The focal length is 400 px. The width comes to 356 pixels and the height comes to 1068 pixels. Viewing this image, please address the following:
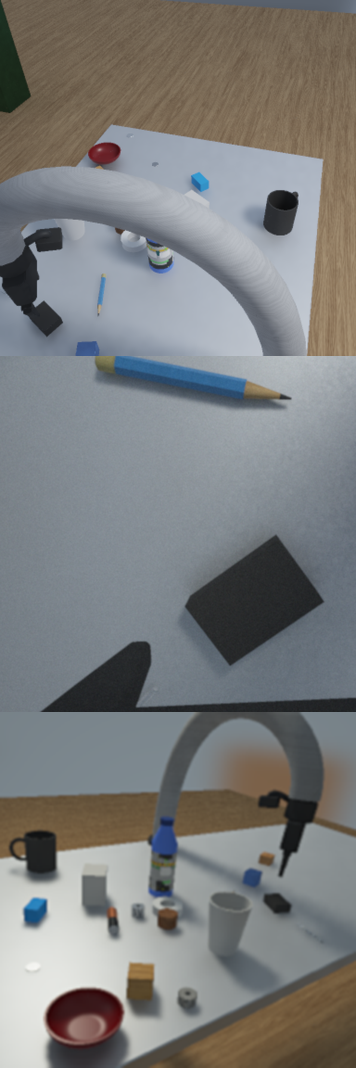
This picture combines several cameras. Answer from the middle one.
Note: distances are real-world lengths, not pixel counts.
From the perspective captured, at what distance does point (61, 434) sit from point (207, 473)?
0.082 metres

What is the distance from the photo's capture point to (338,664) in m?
0.219

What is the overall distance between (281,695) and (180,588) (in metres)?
0.086

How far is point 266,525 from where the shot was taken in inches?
8.51

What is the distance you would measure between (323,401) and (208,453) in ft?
0.219

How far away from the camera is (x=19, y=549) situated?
0.795 feet

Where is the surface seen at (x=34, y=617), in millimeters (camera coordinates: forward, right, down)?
(246, -82, 49)

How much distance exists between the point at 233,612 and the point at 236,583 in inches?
0.60

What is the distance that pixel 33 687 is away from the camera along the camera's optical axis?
25.2 centimetres

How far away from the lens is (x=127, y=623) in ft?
0.777

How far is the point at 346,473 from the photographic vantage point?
0.673ft

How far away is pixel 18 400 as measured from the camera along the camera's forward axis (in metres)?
0.231

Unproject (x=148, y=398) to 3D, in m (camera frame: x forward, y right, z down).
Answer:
(0.219, -0.015, -0.073)

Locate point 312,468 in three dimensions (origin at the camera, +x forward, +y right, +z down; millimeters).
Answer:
(208, 72, -35)

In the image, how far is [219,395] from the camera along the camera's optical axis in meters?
0.212

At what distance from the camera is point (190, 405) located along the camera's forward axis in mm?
215
